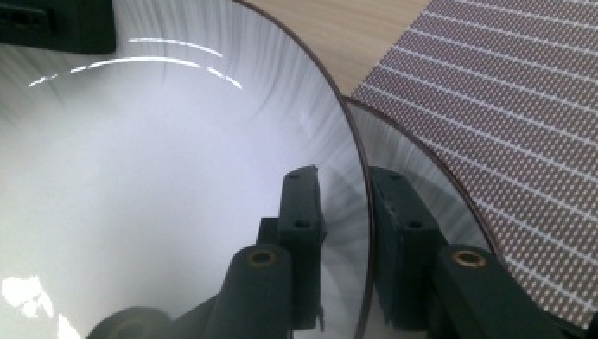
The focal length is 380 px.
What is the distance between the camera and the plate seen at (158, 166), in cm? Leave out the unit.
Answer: 16.4
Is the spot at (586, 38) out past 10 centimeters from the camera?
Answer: yes
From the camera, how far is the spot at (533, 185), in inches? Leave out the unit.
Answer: 5.0
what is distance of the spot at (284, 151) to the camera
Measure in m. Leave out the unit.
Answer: 0.129
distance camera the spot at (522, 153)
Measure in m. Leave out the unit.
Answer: 0.133
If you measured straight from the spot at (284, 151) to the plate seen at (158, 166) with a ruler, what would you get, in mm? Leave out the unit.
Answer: 66
